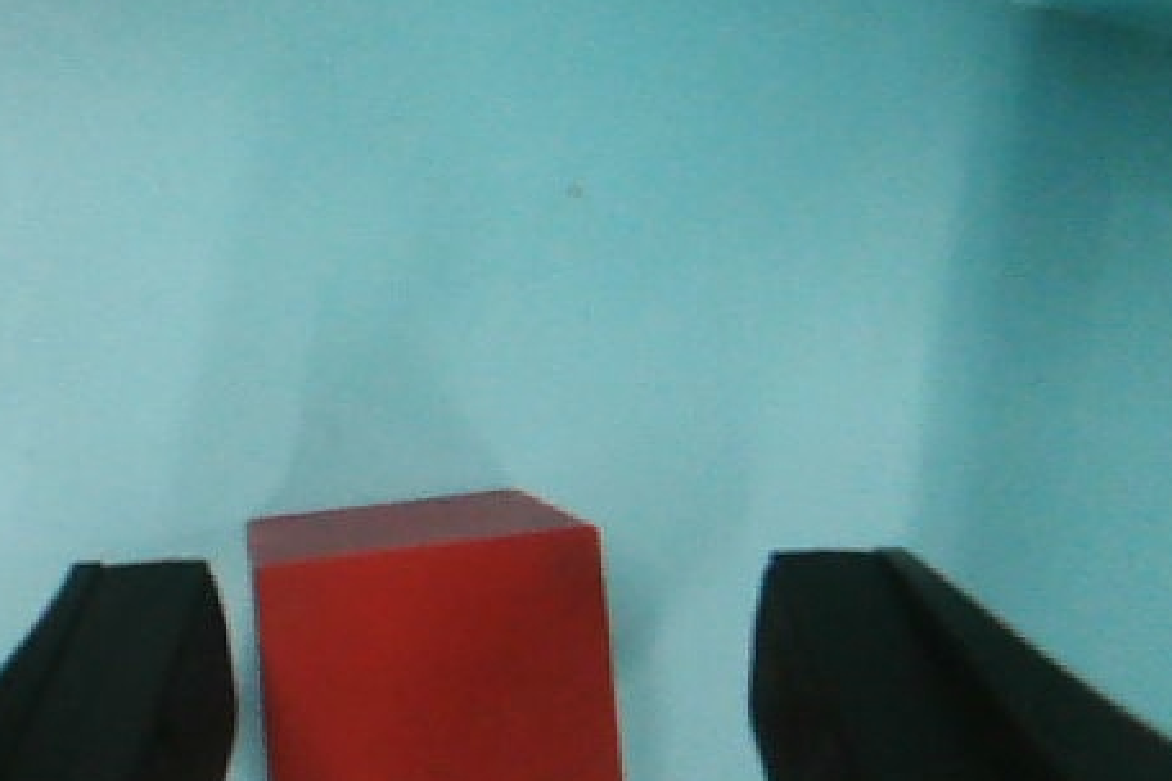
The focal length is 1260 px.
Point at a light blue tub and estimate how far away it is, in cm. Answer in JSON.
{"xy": [677, 111], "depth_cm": 17.5}
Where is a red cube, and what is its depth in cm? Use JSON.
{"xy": [438, 718], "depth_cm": 12.8}
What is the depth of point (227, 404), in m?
0.163
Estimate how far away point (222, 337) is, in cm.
16.2
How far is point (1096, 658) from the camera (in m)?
0.186
